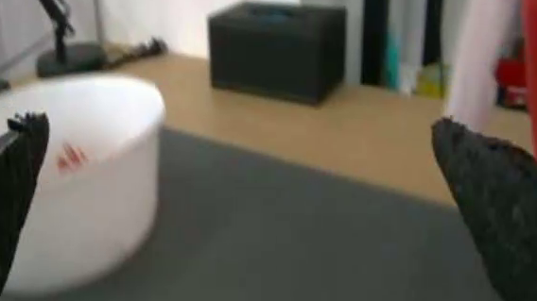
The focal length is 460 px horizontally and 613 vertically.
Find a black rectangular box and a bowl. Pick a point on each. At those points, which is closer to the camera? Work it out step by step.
Black rectangular box: at (271, 48), depth ≈ 73.2 cm
Bowl: at (92, 216), depth ≈ 39.5 cm
Depths: 39.5 < 73.2
Answer: bowl
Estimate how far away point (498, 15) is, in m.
0.190
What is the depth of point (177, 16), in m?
1.005
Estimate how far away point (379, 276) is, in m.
0.404
